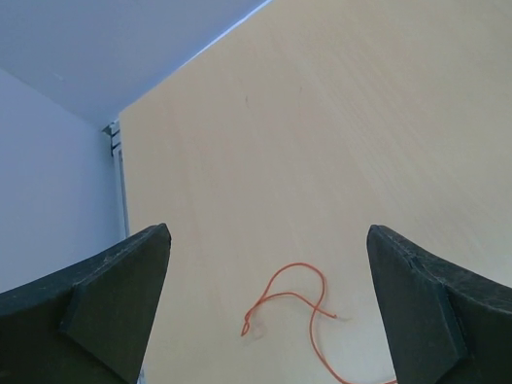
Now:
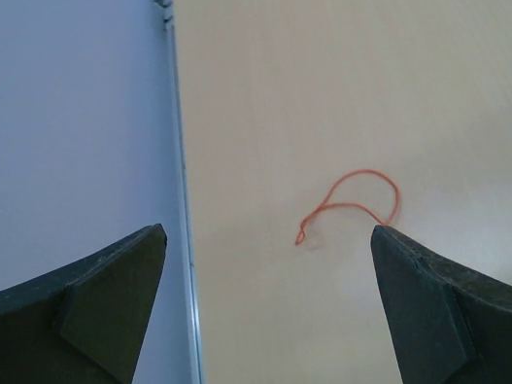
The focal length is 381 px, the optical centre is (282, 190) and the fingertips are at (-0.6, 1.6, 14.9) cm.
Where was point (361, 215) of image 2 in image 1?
[296, 303]
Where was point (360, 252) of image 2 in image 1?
[297, 337]
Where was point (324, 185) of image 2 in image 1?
[264, 279]
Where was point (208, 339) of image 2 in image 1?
out of view
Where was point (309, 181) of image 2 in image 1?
[250, 277]
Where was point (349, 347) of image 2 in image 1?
out of view
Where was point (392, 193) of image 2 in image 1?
[320, 282]
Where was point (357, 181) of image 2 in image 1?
[291, 272]
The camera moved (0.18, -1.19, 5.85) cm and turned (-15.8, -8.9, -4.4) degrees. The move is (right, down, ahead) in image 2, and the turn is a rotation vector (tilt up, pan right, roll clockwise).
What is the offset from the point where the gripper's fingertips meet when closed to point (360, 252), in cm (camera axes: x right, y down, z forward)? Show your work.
In image 1: (297, 337)
Lens distortion: small
With the camera's turn undone = (297, 337) rotated by (15.8, 8.9, 4.4) degrees = (348, 229)
Shift in y = 229 - 252 = -23 px
Pixels from centre = 229 - 190 = 39 px
Depth = (focal length * move down - pixels from centre * move ahead) / shift = (381 * (-1.19) - 39 * 5.85) / (-23) = (-453.39 - 228.15) / (-23) = -681.54 / (-23) = 29.6 cm
Right of the camera = (x - centre x) * depth / focal length = (360 - 282) * 29.6 / 381 = 6.1 cm
Down from the camera = (y - centre y) * depth / focal length = (252 - 190) * 29.6 / 381 = 4.8 cm
From the fingertips = (right, down, depth) - fingertips = (6.1, 4.8, 29.6) - (-0.6, 1.6, 14.9) = (6.7, 3.2, 14.7) cm
Between the fingers? no
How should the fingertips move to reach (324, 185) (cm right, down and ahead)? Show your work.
In image 1: (264, 279)
Lens distortion: small, but the shift is too small to rely on once the turn is undone
Estimated depth ~ 32.7 cm
Right of the camera = (x - centre x) * depth / focal length = (324 - 282) * 32.7 / 381 = 3.6 cm
Down from the camera = (y - centre y) * depth / focal length = (185 - 190) * 32.7 / 381 = -0.4 cm
From the fingertips = (right, down, depth) - fingertips = (3.6, -0.4, 32.7) - (-0.6, 1.6, 14.9) = (4.2, -2.0, 17.8) cm
Between the fingers? no
